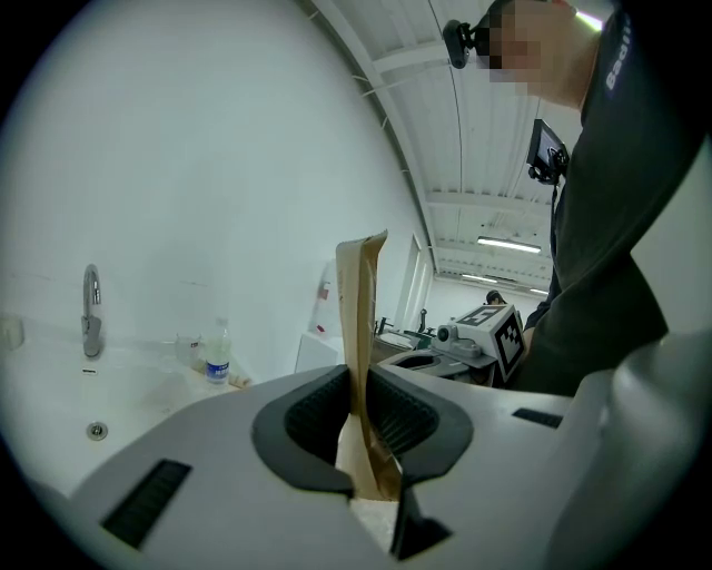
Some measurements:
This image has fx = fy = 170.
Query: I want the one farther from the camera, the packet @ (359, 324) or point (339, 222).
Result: point (339, 222)
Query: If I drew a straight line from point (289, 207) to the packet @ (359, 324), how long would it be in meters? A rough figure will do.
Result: 0.80
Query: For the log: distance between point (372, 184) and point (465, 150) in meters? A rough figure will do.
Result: 1.23
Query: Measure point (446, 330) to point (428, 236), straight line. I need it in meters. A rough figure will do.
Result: 3.65
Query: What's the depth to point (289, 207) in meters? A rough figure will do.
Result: 0.72
